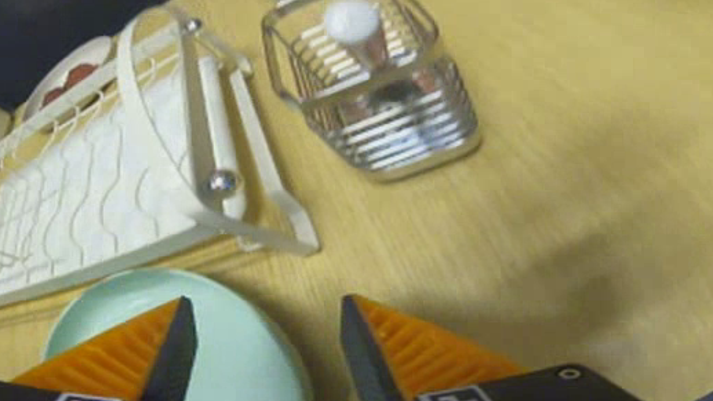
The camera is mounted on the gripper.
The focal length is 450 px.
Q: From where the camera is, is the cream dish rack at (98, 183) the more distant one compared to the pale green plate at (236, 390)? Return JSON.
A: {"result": true}
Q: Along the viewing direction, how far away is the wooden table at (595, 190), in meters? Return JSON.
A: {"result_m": 0.199}
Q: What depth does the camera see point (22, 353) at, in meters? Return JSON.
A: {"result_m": 0.293}
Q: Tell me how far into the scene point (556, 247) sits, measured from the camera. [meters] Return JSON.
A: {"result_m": 0.197}
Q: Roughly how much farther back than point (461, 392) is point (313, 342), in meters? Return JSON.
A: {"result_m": 0.135}
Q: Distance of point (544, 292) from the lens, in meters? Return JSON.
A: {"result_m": 0.191}
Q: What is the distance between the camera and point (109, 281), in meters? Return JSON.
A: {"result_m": 0.244}
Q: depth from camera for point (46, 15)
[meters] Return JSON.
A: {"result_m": 0.568}
